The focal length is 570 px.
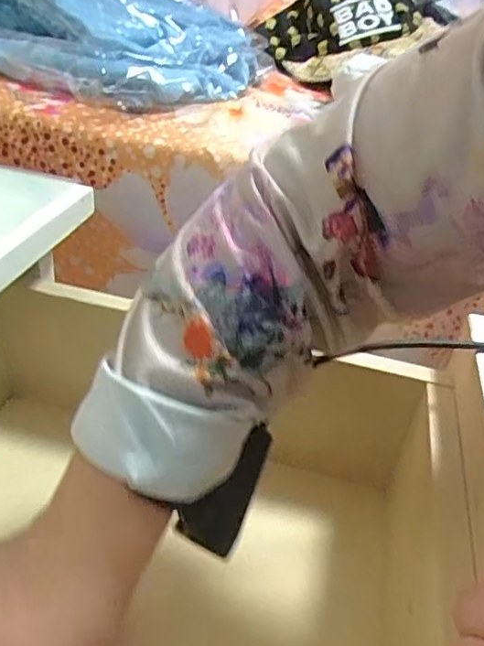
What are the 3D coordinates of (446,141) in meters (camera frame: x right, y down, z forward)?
(0.078, -0.069, 0.218)

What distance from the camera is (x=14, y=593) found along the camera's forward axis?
0.833 feet

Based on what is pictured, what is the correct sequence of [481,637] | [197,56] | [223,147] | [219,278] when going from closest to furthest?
1. [481,637]
2. [219,278]
3. [223,147]
4. [197,56]

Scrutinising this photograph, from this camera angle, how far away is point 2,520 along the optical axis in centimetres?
38.7

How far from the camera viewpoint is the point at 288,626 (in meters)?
0.355

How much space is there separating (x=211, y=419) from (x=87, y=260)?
293 millimetres

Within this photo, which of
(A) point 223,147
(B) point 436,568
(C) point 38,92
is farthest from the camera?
(C) point 38,92

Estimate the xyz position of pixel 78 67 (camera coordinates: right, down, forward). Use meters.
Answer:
(-0.139, -0.217, 0.490)

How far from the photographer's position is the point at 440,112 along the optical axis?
22.0cm

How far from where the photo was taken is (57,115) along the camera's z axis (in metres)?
0.483

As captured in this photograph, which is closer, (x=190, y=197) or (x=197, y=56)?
(x=190, y=197)

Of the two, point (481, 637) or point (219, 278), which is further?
point (219, 278)

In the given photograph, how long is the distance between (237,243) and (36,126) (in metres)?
0.301

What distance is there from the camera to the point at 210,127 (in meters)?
0.500

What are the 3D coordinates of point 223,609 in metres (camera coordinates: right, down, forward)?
(-0.011, 0.179, 0.358)

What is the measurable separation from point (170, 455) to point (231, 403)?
0.036m

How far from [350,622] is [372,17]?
66.4 cm

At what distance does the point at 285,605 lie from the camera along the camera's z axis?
0.361m

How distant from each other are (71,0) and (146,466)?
474mm

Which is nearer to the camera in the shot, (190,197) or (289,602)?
(289,602)

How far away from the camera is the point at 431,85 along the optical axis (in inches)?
8.83

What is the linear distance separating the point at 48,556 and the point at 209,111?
0.413 metres

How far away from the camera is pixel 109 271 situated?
0.509m
